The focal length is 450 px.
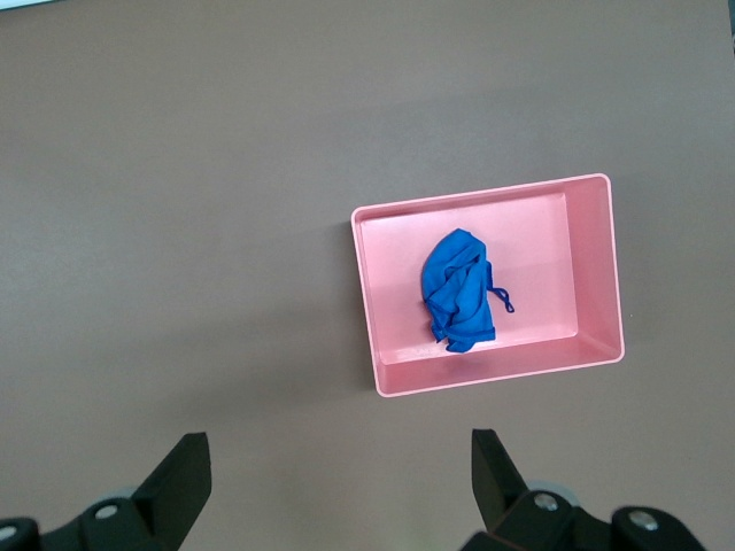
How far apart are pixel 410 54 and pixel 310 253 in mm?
304

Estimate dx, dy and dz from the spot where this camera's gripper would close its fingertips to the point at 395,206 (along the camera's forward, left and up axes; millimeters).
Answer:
(394, -42, 149)

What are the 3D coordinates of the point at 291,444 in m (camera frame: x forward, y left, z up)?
(0.666, 0.119, -0.252)

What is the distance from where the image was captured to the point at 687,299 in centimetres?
65.0

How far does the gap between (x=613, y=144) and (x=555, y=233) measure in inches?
5.79

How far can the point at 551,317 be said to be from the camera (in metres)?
0.655

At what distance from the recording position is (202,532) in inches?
26.81

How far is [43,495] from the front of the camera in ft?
2.191

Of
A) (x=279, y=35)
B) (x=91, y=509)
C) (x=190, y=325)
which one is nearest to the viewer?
(x=91, y=509)

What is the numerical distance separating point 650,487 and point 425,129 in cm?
64.8

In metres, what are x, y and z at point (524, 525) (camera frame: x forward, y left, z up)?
(0.097, -0.034, -0.055)

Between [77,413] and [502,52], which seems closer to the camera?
[502,52]

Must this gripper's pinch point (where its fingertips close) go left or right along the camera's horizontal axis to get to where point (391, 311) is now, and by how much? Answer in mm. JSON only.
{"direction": "right", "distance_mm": 41}

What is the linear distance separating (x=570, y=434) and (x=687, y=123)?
481 mm

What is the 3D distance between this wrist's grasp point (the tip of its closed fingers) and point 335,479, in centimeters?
57.0

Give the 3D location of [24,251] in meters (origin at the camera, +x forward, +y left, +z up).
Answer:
(0.622, 0.489, 0.036)

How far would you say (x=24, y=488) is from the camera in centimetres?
66.6

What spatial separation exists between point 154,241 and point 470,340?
0.466 m

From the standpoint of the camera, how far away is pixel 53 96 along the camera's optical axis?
1.962 feet

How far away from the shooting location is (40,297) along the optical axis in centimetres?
63.1

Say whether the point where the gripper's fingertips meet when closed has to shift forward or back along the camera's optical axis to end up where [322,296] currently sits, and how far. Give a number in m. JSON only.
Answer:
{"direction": "forward", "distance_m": 0.475}

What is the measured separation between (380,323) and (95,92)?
505 millimetres

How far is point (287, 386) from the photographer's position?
65.5 cm

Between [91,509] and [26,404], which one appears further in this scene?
[26,404]

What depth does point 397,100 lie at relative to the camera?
0.607m

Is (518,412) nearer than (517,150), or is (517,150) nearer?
(517,150)

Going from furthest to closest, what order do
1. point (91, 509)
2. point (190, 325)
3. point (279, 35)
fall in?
point (190, 325) → point (279, 35) → point (91, 509)
